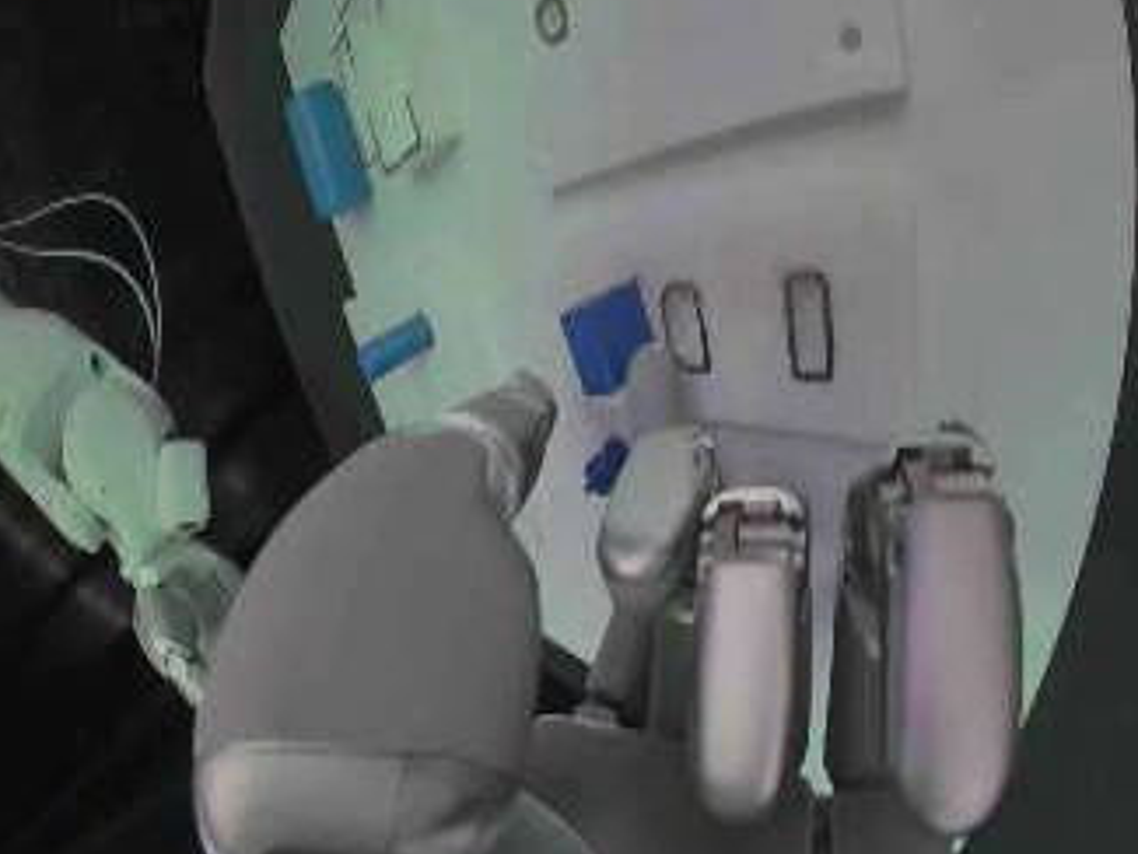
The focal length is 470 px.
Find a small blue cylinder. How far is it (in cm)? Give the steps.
Location: (323, 134)
Endpoints: (308, 86), (344, 206)
Span in the image = √((344 - 308)² + (206 - 86)²) = 125 px
True span ≈ 5.9 cm
Depth = focal length · true span / span in the image = 470 · 5.9 / 125 = 22.2 cm
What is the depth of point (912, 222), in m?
0.086
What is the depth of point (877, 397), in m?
0.103
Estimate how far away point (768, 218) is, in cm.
10.5
